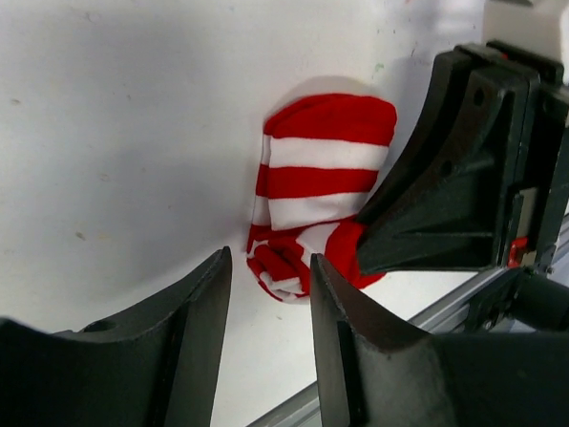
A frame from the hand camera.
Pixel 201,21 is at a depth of 142 millimetres.
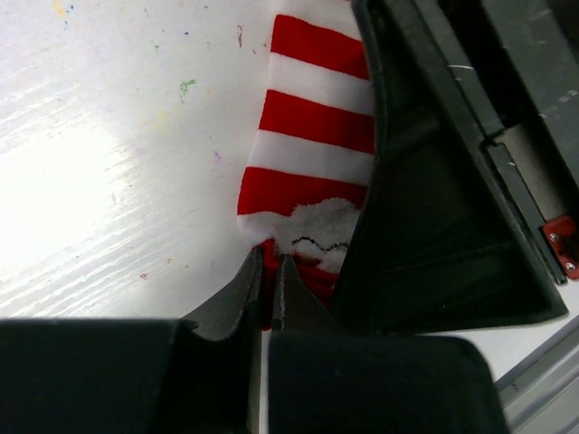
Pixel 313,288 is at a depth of 149 millimetres.
